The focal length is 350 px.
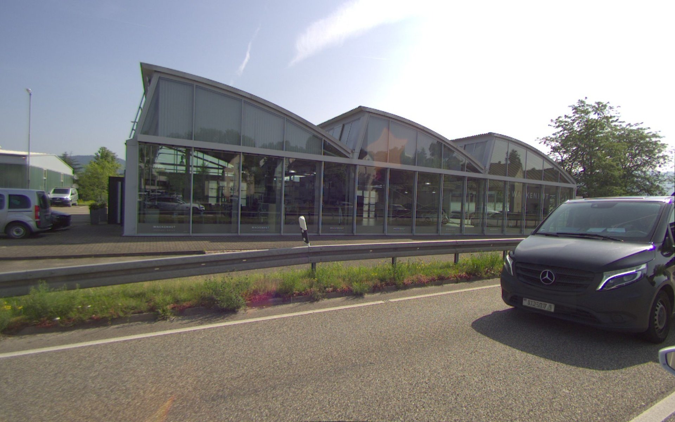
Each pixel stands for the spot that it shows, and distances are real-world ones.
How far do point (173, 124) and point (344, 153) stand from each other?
809 centimetres

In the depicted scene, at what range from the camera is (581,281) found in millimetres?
5183

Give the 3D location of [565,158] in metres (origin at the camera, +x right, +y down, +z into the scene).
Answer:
(31.22, -7.34, 47.85)

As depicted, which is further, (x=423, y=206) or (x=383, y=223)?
(x=423, y=206)

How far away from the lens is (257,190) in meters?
31.3

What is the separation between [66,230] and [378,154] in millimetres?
14790

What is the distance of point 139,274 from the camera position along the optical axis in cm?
507

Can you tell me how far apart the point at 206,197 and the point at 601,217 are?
109 feet

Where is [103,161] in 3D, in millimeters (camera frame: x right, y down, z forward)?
(-48395, -10196, 70940)

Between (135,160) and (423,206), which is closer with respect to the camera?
(135,160)

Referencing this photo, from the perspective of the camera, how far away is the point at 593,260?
516 centimetres

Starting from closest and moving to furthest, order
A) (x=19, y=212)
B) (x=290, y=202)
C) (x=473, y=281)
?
(x=473, y=281)
(x=19, y=212)
(x=290, y=202)

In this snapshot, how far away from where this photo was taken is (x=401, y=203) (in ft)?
150

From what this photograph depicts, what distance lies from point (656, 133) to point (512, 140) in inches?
2075

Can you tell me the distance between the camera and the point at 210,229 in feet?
49.7

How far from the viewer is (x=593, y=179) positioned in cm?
4989

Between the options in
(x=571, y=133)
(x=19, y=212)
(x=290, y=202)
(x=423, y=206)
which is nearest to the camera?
(x=19, y=212)

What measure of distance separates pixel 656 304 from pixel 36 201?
17565mm

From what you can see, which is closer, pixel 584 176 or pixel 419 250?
pixel 419 250

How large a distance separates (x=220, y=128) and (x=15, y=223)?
26.3ft

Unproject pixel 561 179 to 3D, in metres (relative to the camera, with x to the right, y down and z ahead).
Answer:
(17.69, -2.64, 27.68)

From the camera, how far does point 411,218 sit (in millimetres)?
20259

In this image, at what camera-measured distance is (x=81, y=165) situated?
231 ft
